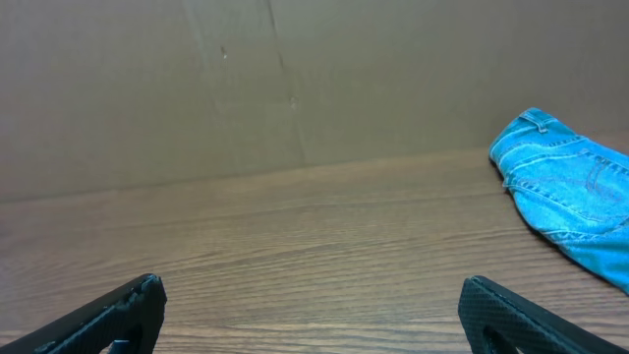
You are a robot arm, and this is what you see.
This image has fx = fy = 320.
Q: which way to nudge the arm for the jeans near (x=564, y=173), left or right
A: right
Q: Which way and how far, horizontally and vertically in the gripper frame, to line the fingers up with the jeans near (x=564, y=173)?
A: right: 322 millimetres, then down: 94 millimetres
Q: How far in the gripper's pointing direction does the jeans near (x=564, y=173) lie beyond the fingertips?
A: 299 millimetres
